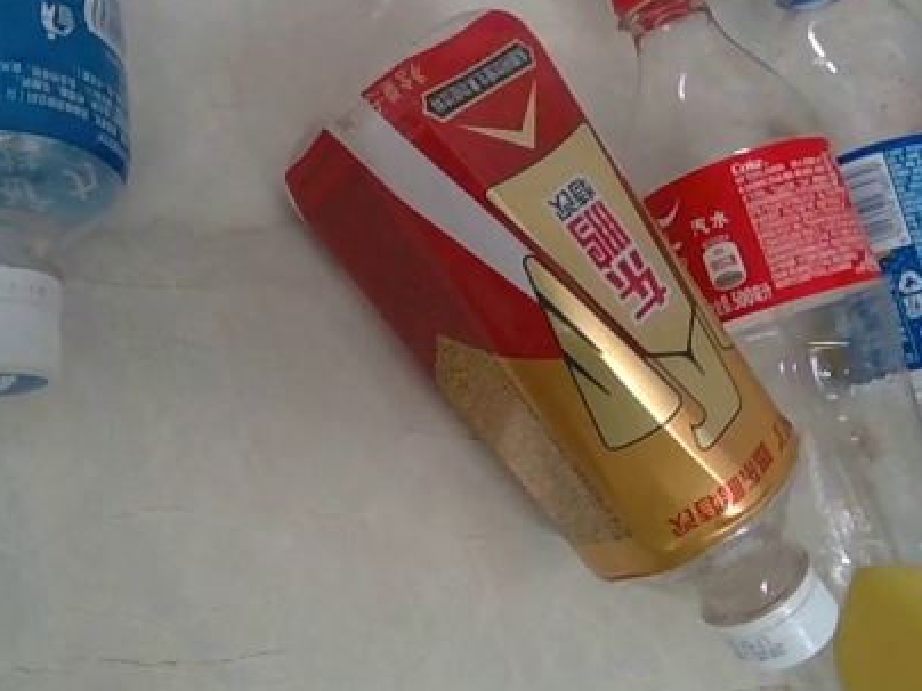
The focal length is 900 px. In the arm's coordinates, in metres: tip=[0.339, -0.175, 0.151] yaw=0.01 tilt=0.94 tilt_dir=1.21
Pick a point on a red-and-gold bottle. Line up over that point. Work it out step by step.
Red-and-gold bottle: at (578, 322)
Spot straight below the gripper: (124, 638)
Error right in the picture ~ 0.081 m
Error up in the picture ~ 0.066 m
Picture right, in the arm's axes = (cos(yaw), sin(yaw)) = (cos(0.01), sin(0.01)) = (1.000, 0.010)
Picture up, in the arm's axes = (-sin(yaw), cos(yaw)) = (-0.010, 1.000)
Move = error right * picture right + error up * picture up = 0.081 * (1.000, 0.010) + 0.066 * (-0.010, 1.000) = (0.080, 0.067) m
Goal = tip + move = (0.339, -0.175) + (0.080, 0.067) = (0.419, -0.108) m
Length of the move = sqrt(0.080**2 + 0.067**2) = 0.104 m
Lined up before moving (within 0.02 m)? 0.104 >= 0.02, so no
